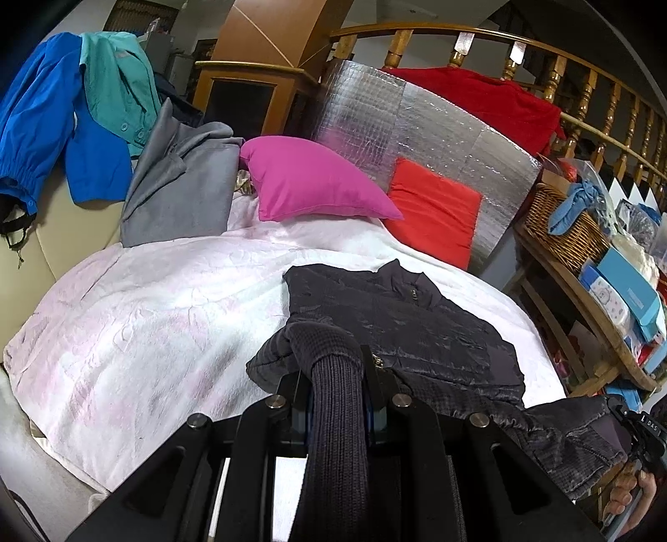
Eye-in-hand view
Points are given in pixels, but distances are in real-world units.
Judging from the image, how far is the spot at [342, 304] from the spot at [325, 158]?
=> 39.9 cm
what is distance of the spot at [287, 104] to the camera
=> 70.2 cm
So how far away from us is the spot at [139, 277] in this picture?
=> 35.6 cm
